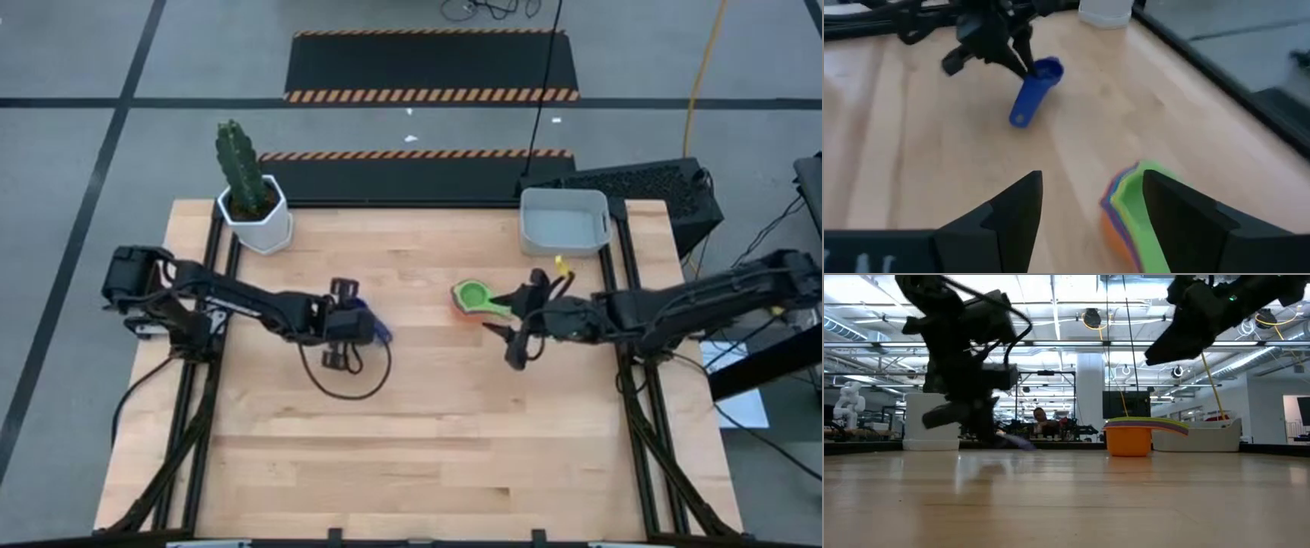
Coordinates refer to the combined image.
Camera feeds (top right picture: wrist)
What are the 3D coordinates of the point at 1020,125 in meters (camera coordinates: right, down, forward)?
(-0.065, -0.015, 0.336)

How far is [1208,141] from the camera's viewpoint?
0.332m

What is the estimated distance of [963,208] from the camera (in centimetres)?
26.1

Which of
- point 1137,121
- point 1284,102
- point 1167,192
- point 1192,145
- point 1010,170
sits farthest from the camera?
point 1284,102

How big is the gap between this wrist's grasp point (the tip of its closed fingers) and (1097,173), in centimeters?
19.0

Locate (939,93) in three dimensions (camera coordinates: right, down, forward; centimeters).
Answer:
(-20.2, -6.9, 38.2)

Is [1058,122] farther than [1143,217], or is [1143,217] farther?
[1058,122]

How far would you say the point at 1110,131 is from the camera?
0.340m

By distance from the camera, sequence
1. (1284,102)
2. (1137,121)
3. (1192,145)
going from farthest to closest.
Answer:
(1284,102) > (1137,121) > (1192,145)

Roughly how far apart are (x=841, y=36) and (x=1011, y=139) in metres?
0.446

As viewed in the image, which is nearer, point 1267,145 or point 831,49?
point 1267,145

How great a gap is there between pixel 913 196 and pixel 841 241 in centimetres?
27.5

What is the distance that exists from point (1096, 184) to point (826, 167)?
12.64 inches

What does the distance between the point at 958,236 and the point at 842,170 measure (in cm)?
35.0

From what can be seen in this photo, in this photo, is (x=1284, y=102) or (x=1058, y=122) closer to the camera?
(x=1058, y=122)

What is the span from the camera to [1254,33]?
7.520ft

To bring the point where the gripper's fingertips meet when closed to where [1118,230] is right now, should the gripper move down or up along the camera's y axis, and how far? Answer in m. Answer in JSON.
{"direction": "down", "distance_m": 0.058}

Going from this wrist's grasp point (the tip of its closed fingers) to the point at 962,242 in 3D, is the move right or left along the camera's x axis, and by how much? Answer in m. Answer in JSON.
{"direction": "left", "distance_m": 0.029}

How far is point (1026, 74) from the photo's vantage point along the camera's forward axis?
351 mm

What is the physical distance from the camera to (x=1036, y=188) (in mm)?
89

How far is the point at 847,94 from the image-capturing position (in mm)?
375

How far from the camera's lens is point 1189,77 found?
0.427 m

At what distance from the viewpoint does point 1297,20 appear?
2488 millimetres

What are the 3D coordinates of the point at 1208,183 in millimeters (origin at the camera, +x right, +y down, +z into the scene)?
(166, 55, 289)

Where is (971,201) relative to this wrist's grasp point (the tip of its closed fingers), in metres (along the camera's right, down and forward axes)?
(-0.116, 0.052, 0.157)

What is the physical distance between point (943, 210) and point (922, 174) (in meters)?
0.058

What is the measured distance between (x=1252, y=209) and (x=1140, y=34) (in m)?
0.398
